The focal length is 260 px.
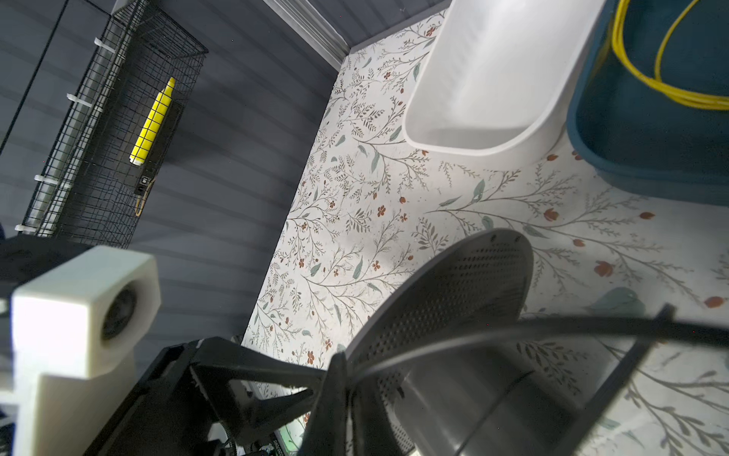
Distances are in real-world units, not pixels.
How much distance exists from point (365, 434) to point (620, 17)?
30.5 cm

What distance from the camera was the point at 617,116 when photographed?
8.55 inches

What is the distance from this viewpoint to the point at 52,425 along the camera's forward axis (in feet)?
0.27

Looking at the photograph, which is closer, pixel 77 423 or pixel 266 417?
pixel 77 423

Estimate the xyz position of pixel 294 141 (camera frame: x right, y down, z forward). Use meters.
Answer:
(-0.144, -0.192, 0.647)

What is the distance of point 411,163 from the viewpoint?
1.237 ft

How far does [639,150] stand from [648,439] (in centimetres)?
19.3

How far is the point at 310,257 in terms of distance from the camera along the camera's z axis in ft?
1.62

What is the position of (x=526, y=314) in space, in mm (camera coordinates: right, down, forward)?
(157, 77, 229)

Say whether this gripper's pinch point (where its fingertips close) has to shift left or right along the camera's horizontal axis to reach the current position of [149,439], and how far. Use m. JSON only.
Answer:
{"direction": "left", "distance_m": 0.084}

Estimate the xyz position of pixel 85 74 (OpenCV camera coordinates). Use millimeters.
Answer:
(-412, -215, 395)

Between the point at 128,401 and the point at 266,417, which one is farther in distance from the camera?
the point at 266,417

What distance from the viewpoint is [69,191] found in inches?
16.25

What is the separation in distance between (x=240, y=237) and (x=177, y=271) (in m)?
0.14

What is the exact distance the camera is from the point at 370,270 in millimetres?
377

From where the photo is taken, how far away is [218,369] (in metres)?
0.14

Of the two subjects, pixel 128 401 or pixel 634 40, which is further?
pixel 634 40

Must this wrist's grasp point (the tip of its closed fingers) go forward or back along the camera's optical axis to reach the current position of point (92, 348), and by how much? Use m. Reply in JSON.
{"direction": "back", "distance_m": 0.018}

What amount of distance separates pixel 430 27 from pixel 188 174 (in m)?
0.52

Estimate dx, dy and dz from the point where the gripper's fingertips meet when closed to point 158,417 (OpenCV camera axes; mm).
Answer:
(-85, 31, 19)

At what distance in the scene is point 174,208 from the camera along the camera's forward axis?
0.52 meters

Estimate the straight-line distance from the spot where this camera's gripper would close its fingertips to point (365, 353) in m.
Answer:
0.01

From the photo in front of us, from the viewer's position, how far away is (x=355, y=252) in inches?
16.16

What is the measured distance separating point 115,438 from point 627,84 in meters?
0.40

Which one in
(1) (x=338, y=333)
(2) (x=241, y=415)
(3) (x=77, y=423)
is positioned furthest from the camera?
(1) (x=338, y=333)

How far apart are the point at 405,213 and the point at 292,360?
12.19 inches

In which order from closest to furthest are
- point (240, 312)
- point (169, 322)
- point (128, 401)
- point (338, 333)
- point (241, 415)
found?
point (128, 401) → point (241, 415) → point (338, 333) → point (169, 322) → point (240, 312)
